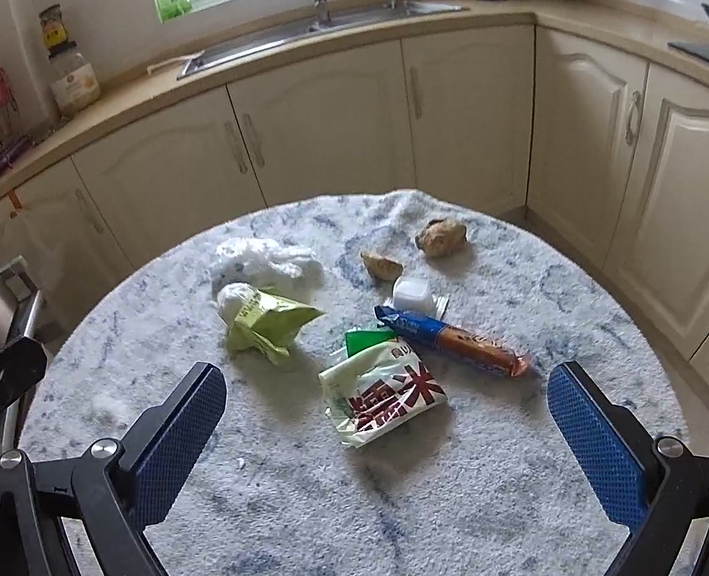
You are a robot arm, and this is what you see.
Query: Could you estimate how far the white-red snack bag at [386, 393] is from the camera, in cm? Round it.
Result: 24
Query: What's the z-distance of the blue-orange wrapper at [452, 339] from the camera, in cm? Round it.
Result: 26
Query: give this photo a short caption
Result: a gripper reaches toward a round kitchen table scattered with wrappers and other litter.
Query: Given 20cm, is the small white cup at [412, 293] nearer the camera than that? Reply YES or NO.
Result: NO.
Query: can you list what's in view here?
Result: there's a round table with wrappers, crumpled white stuff and two brown lumps on it, plus gripper fingers, cabinets, a counter with a sink, and a jar.
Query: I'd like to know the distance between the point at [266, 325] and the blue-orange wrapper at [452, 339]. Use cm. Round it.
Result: 13
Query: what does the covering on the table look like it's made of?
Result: it looks like a soft, fuzzy fabric.
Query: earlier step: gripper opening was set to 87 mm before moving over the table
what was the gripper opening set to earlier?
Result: 87 mm
